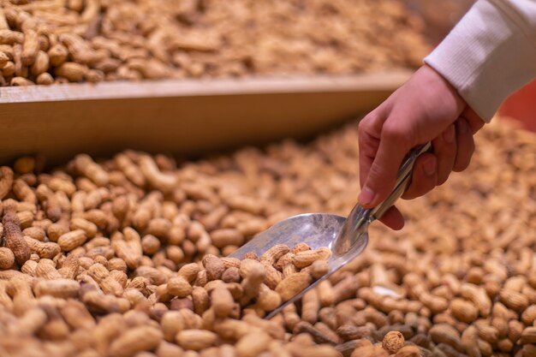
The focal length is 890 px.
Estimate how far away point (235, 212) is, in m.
0.94
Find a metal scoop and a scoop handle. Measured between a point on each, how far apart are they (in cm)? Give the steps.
Metal scoop: at (330, 230), depth ≈ 77.7 cm
Scoop handle: at (376, 212), depth ≈ 73.5 cm
Difference in the image plane ≈ 3.9 cm
Depth difference = 77.7 - 73.5 = 4.2 cm
Total distance = √(difference in the image plane² + depth difference²) = √(3.9² + 4.2²) = 5.7 cm
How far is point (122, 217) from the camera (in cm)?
85.7
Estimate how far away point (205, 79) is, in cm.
101.1
